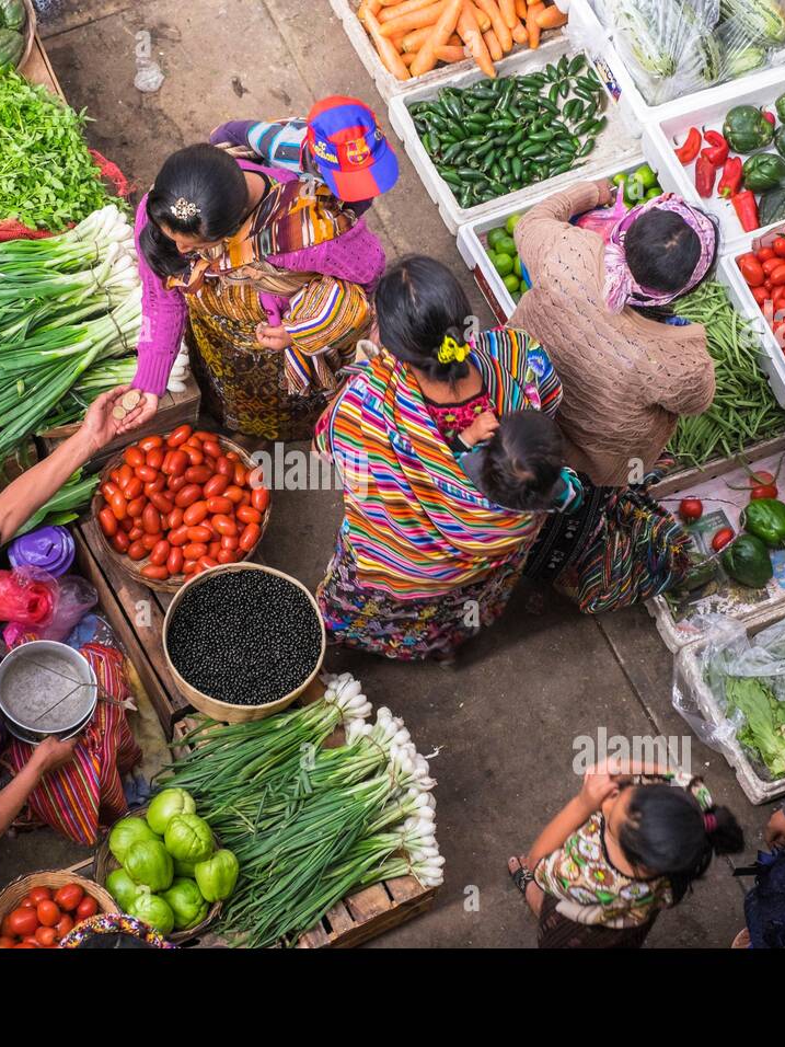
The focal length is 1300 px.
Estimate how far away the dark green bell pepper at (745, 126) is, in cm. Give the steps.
Endpoints: (722, 130), (775, 130)
Physical size ≈ 20.7 cm
Size in the image = 775 − 722 = 53 px
Distance from the camera = focal length × physical size / size in the image = 1300 × 20.7 / 53 = 507.7 cm
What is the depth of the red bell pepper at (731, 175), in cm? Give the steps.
Endpoints: (735, 156), (727, 198)
Physical size ≈ 16.8 cm
Size in the image = √((735 − 727)² + (198 − 156)²) = 43 px
Distance from the camera = focal length × physical size / size in the image = 1300 × 16.8 / 43 = 507.9 cm
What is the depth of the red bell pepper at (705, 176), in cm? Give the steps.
Endpoints: (709, 152), (697, 193)
Physical size ≈ 16.1 cm
Size in the image = √((709 − 697)² + (193 − 152)²) = 43 px
Distance from the camera = focal length × physical size / size in the image = 1300 × 16.1 / 43 = 486.7 cm
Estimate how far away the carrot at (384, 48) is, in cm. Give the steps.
Endpoints: (361, 7), (403, 80)
Physical size ≈ 34.5 cm
Size in the image = √((403 − 361)² + (80 − 7)²) = 84 px
Distance from the camera = focal length × physical size / size in the image = 1300 × 34.5 / 84 = 533.9 cm
